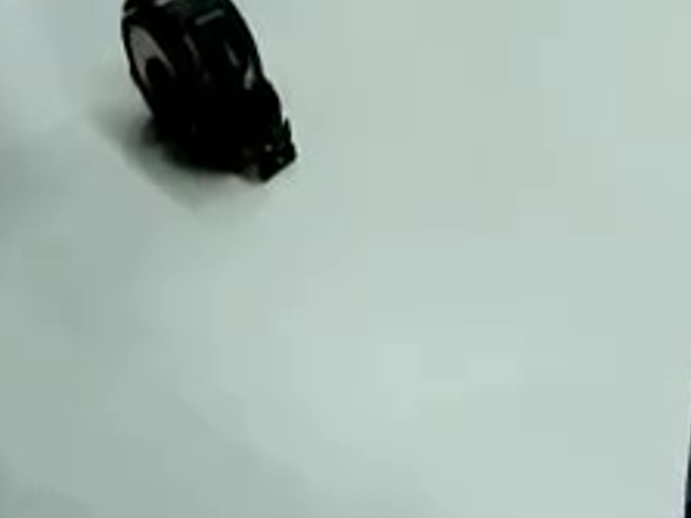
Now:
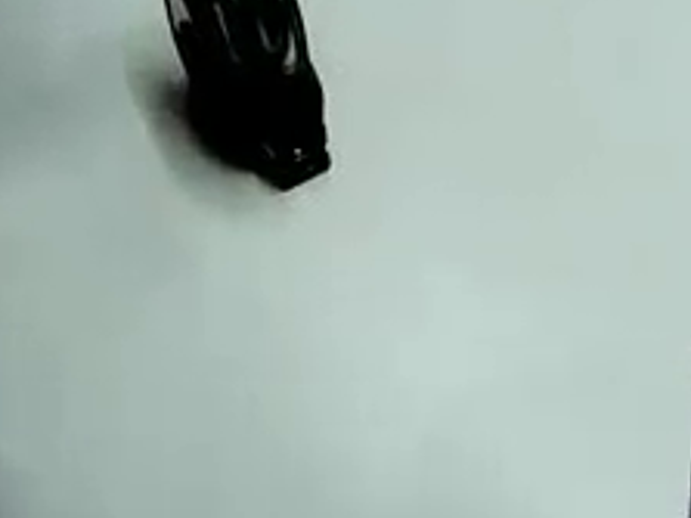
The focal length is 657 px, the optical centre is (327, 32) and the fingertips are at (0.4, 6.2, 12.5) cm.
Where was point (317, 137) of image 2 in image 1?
[282, 134]
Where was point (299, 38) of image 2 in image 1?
[254, 57]
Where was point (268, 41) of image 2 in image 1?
[235, 58]
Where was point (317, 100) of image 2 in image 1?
[276, 107]
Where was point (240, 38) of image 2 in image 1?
[209, 59]
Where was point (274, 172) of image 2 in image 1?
[252, 166]
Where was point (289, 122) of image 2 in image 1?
[257, 125]
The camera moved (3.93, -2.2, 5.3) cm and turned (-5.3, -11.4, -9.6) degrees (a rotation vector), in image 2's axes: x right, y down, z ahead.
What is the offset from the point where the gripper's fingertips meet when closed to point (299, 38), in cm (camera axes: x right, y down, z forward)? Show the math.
Same point in image 1: (254, 57)
Lens distortion: small
With the camera's turn undone = (254, 57) rotated by (5.3, 11.4, 9.6) degrees = (387, -5)
Disparity in x = 387 - 299 = 88 px
Pixels from centre = 387 - 327 = 60 px
Depth = (focal length · move right - pixels from centre · move ahead) / disparity = (657 · 3.93 - 60 · 5.3) / 88 = (2582.01 - 318) / 88 = 2264.01 / 88 = 25.7 cm
Right of the camera = (x - centre x) · depth / focal length = (299 - 327) · 25.7 / 657 = -1.1 cm
Down from the camera = (y - centre y) · depth / focal length = (38 - 32) · 25.7 / 657 = 0.2 cm
From the fingertips = (right, down, depth) - fingertips = (-1.1, 0.2, 25.7) - (0.4, 6.2, 12.5) = (-1.5, -6.0, 13.2) cm
Would the fingertips close on that exact spot? no
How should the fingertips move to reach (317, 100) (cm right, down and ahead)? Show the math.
Same point in image 1: (276, 107)
Lens distortion: small
With the camera's turn undone = (276, 107) rotated by (5.3, 11.4, 9.6) degrees = (400, 48)
Disparity in x = 400 - 317 = 83 px
Pixels from centre = 400 - 327 = 73 px
Depth = (focal length · move right - pixels from centre · move ahead) / disparity = (657 · 3.93 - 73 · 5.3) / 83 = (2582.01 - 386.9) / 83 = 2195.11 / 83 = 26.4 cm
Right of the camera = (x - centre x) · depth / focal length = (317 - 327) · 26.4 / 657 = -0.4 cm
Down from the camera = (y - centre y) · depth / focal length = (100 - 32) · 26.4 / 657 = 2.7 cm
From the fingertips = (right, down, depth) - fingertips = (-0.4, 2.7, 26.4) - (0.4, 6.2, 12.5) = (-0.8, -3.5, 13.9) cm
Would the fingertips close on that exact spot? no
